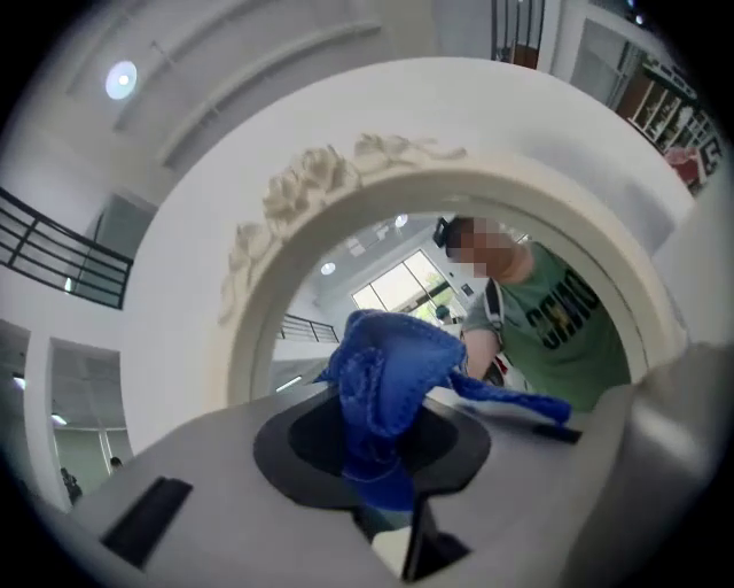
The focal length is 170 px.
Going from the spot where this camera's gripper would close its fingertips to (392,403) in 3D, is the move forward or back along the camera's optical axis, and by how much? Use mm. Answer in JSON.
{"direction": "back", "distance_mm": 31}

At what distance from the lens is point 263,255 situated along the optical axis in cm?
15.6

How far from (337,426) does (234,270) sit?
0.584 feet

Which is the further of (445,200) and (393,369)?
(445,200)

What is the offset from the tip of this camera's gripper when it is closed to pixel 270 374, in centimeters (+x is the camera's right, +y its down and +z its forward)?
(-12.4, 4.6, 7.4)

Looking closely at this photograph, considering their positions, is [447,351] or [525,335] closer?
[447,351]

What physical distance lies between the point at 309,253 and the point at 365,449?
17.1cm

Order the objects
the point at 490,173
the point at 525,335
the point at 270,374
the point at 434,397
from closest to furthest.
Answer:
the point at 434,397 < the point at 490,173 < the point at 270,374 < the point at 525,335

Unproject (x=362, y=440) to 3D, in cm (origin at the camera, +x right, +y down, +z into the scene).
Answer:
(-0.1, 8.1, 7.9)

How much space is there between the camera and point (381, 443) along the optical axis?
7.6cm

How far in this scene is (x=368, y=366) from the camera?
0.090 metres

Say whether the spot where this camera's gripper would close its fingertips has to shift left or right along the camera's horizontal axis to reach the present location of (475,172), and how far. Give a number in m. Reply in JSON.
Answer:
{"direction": "right", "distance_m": 0.088}

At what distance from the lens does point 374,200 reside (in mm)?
154

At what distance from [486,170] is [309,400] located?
0.697ft

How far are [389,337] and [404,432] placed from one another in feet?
0.172

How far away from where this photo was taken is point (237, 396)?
143mm

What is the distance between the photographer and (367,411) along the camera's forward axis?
79 millimetres

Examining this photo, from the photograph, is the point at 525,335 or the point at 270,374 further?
the point at 525,335

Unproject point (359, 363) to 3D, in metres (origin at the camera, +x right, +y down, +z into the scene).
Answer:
(-0.003, 0.039, 0.092)

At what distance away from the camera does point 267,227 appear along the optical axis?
0.156 metres

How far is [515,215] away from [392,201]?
129 millimetres

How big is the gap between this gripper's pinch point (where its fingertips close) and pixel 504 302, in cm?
56.6

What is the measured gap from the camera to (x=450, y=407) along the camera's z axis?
6.8 centimetres

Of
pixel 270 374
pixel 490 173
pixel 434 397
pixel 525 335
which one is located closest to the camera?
pixel 434 397

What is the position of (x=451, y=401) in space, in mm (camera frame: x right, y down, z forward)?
(42, 53, 72)

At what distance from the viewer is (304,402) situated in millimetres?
74
